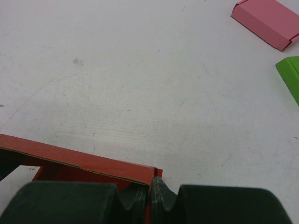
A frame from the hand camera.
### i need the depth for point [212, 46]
I'd say 33.6 cm.

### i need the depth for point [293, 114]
I'd say 27.3 cm.

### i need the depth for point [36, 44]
I'd say 32.3 cm.

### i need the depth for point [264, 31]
I'd say 34.1 cm.

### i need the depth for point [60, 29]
I'd say 34.4 cm.

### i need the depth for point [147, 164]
I'd say 23.0 cm.

